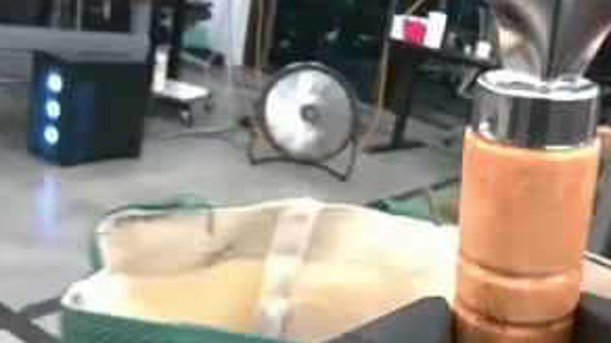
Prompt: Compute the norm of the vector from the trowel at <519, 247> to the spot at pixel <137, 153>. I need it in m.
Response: ~3.51 metres

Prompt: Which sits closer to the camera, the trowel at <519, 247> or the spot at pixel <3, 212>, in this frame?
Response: the trowel at <519, 247>

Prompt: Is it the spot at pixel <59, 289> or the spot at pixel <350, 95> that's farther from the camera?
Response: the spot at pixel <350, 95>

